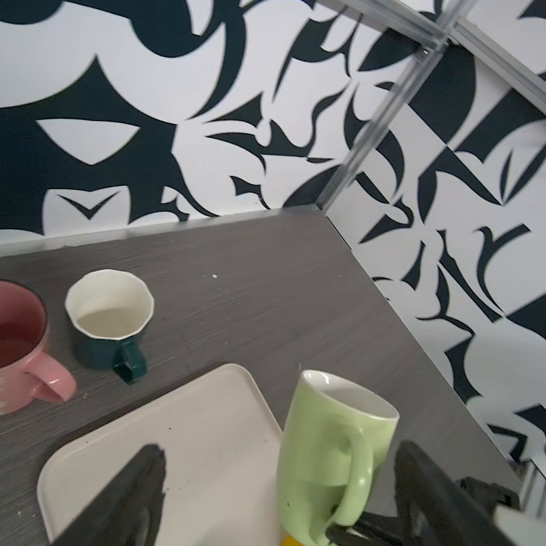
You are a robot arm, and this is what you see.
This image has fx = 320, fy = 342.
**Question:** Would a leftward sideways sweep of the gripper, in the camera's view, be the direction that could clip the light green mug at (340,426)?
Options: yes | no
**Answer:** no

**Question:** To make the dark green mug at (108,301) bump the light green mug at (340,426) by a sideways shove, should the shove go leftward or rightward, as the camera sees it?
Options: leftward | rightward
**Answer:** rightward

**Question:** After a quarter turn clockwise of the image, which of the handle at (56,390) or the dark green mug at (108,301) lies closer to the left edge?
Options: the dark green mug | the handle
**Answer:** the handle

